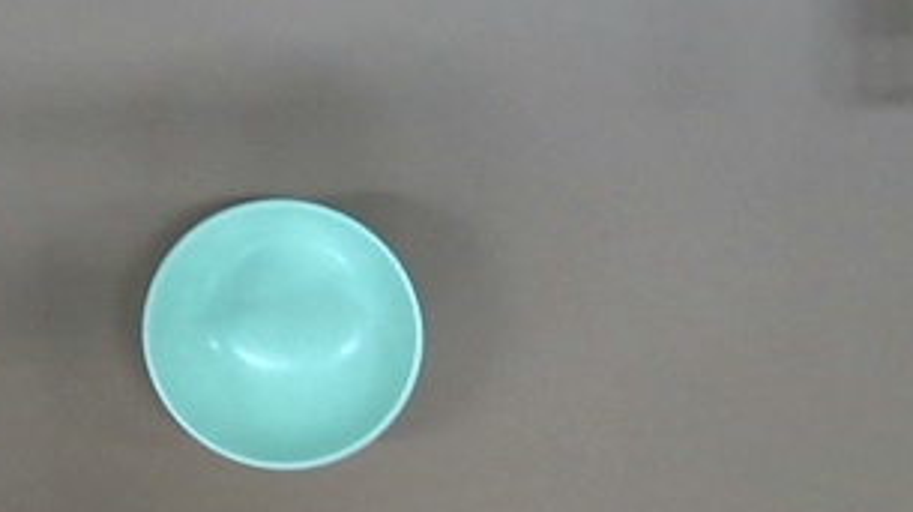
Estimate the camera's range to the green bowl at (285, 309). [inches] 23.8 in
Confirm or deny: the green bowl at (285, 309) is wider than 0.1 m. Yes
